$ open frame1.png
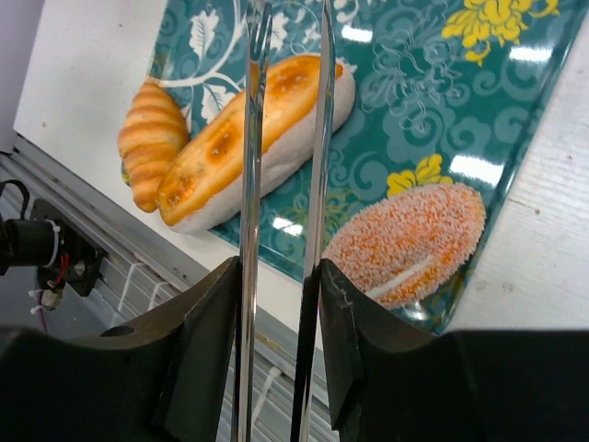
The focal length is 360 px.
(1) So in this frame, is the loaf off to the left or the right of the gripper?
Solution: Left
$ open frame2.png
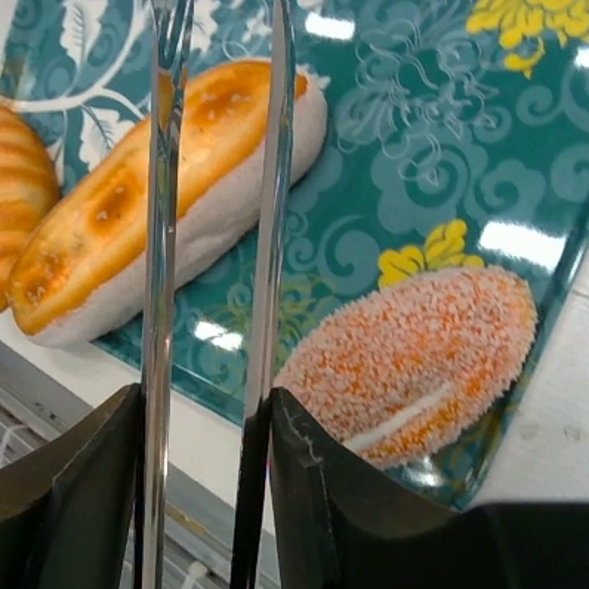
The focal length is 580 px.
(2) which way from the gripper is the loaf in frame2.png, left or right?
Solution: Left
